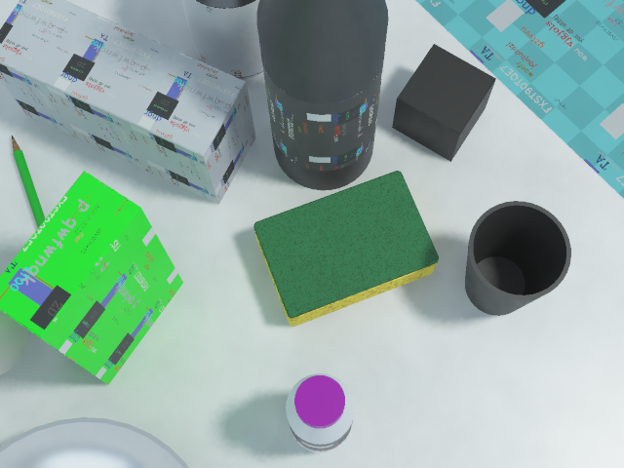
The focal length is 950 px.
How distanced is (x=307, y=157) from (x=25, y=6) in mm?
217

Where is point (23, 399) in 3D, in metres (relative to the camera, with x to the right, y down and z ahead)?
(-0.200, 0.115, 0.671)

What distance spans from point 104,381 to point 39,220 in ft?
0.433

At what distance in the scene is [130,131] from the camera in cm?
64.7

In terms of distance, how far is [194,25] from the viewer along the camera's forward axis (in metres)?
0.688

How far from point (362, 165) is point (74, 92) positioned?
0.684ft

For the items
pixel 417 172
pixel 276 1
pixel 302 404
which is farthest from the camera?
pixel 417 172

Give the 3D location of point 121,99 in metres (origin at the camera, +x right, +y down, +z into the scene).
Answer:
(-0.126, -0.089, 0.635)

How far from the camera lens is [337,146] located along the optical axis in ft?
2.092

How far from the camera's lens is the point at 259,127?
0.731 m

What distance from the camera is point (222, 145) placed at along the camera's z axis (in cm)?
65.3

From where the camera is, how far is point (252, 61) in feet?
2.359

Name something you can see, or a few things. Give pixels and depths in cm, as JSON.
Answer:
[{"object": "sponge", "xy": [345, 248], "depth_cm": 66.5}, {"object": "cube", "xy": [442, 101], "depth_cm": 67.8}, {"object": "cup", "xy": [515, 256], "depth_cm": 68.3}]

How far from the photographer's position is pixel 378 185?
0.678 m

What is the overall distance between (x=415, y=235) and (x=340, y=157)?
0.250ft

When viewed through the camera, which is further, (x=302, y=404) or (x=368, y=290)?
(x=368, y=290)

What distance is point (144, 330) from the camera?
0.675 meters

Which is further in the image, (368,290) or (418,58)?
(418,58)
